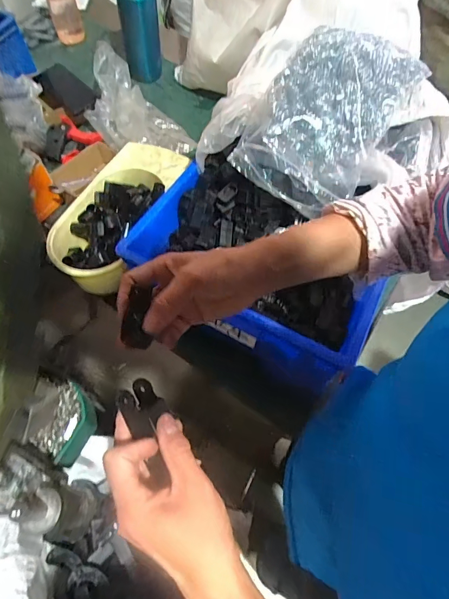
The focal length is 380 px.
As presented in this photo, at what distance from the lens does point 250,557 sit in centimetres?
108.3

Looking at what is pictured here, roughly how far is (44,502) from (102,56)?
2.501 feet

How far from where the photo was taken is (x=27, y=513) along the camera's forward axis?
1.052 ft

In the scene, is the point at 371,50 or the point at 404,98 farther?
the point at 404,98

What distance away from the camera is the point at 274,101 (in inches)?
18.58

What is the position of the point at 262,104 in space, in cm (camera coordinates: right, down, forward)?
(4.9, -24.8, 48.1)

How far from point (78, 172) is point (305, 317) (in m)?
0.503

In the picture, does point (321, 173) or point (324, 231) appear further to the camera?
point (321, 173)

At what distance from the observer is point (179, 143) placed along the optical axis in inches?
31.07

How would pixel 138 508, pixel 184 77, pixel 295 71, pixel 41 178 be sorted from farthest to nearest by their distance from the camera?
1. pixel 184 77
2. pixel 41 178
3. pixel 295 71
4. pixel 138 508

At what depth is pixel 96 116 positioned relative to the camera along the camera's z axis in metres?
0.742

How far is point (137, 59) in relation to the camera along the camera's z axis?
2.642ft

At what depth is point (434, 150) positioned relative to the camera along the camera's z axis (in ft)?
1.767

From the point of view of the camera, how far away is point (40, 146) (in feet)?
2.328

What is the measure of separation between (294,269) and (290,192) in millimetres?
239

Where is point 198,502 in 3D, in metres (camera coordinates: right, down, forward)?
(-0.018, 0.146, 0.270)

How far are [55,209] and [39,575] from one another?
655 millimetres

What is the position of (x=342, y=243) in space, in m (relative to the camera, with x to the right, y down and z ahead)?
(0.108, -0.051, 0.345)

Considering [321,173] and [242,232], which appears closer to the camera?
[321,173]

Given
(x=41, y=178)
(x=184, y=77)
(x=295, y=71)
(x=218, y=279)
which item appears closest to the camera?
(x=218, y=279)

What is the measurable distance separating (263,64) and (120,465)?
1.853ft

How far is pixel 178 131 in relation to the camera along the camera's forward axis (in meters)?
0.790

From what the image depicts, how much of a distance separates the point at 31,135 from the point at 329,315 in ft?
2.047
